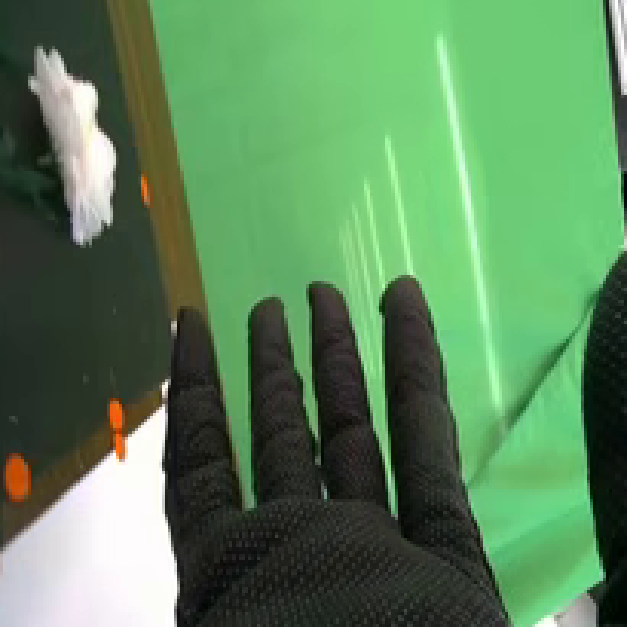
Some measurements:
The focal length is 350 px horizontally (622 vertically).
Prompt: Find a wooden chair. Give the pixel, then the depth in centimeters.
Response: Can't see any wooden chair

Prompt: how about the large white flower, is it farther than 60 cm from the camera
Reply YES or NO.
Response: NO

